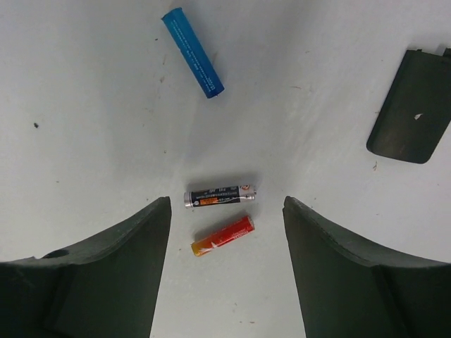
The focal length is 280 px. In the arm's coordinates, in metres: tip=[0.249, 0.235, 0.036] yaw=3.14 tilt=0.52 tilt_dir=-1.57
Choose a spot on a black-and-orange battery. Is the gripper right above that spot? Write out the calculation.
Black-and-orange battery: pixel (237, 193)
Going straight down, the gripper lands at: (226, 188)
Offset right in the picture ≈ 0.006 m
Offset up in the picture ≈ -0.003 m
Picture right, in the arm's axes = (cos(yaw), sin(yaw)) = (cos(3.14), sin(3.14)) = (-1.000, 0.002)
Picture up, in the arm's axes = (-sin(yaw), cos(yaw)) = (-0.002, -1.000)
Move = offset right · picture right + offset up · picture up = 0.006 · (-1.000, 0.002) + (-0.003) · (-0.002, -1.000) = (-0.006, 0.003) m
Goal = tip + move = (0.249, 0.235) + (-0.006, 0.003) = (0.243, 0.238) m
Distance to move = √((-0.006)² + 0.003²) = 0.007 m
Lined up (within 0.02 m)? 0.007 < 0.02, so yes
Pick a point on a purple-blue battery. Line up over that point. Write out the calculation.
Purple-blue battery: pixel (176, 21)
Going straight down, the gripper lands at: (226, 188)
Offset right in the picture ≈ -0.021 m
Offset up in the picture ≈ 0.089 m
Picture right, in the arm's axes = (cos(yaw), sin(yaw)) = (cos(3.14), sin(3.14)) = (-1.000, 0.002)
Picture up, in the arm's axes = (-sin(yaw), cos(yaw)) = (-0.002, -1.000)
Move = offset right · picture right + offset up · picture up = -0.021 · (-1.000, 0.002) + 0.089 · (-0.002, -1.000) = (0.021, -0.089) m
Goal = tip + move = (0.249, 0.235) + (0.021, -0.089) = (0.270, 0.146) m
Distance to move = √(0.021² + (-0.089)²) = 0.091 m
Lined up before moving (within 0.02 m)? 0.091 ≥ 0.02, so no
